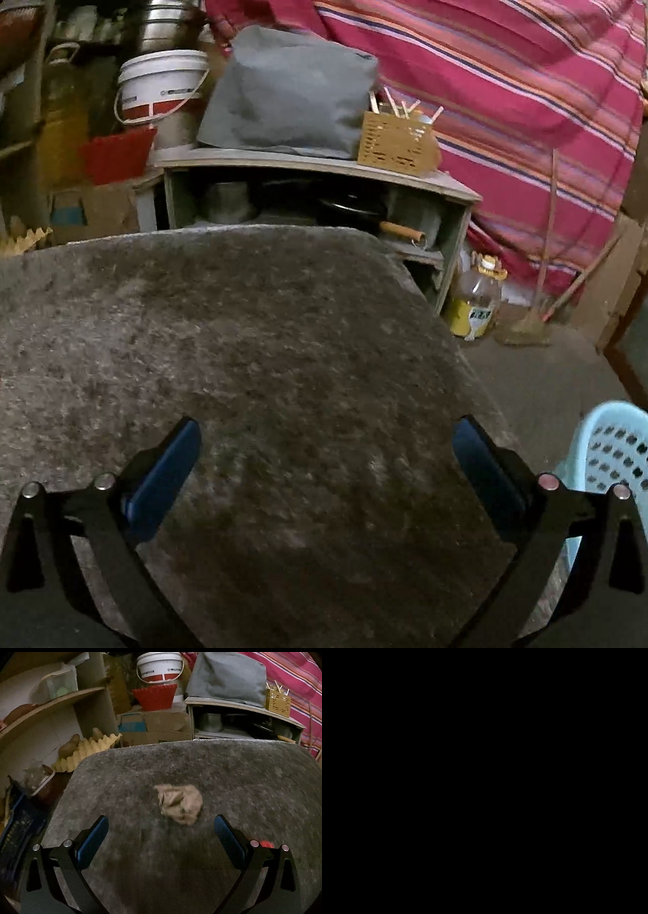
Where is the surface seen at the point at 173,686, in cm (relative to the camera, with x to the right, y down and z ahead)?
(6.0, -46.7, 50.0)

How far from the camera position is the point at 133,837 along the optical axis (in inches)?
5.56

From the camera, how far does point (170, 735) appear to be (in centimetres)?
54.8

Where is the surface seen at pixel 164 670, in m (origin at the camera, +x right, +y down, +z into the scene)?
(0.020, -0.660, 0.553)

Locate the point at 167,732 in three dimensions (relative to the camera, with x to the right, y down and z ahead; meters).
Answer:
(0.027, -0.224, 0.546)

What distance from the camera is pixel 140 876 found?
0.106 meters

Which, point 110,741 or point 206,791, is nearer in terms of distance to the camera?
point 206,791

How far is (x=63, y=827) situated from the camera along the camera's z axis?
154mm

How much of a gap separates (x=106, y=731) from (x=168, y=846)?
64.6 centimetres

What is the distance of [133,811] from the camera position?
0.168m

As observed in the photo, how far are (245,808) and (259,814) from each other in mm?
22

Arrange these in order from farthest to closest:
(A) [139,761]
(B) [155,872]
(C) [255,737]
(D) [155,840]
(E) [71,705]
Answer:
(C) [255,737] > (E) [71,705] > (A) [139,761] > (D) [155,840] > (B) [155,872]

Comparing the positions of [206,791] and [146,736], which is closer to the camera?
[206,791]

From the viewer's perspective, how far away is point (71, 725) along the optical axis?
55.2 cm

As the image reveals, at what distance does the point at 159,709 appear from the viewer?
562 mm

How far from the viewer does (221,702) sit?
1.611ft

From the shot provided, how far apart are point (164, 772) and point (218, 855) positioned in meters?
0.149

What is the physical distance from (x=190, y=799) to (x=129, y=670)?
0.964 m

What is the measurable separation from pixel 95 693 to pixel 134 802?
0.600 meters

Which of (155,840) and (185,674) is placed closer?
(155,840)

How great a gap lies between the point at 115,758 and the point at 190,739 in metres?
0.368

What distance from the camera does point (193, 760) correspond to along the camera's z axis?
0.739ft

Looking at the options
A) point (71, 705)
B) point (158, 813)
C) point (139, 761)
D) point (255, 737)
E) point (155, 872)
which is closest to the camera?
point (155, 872)
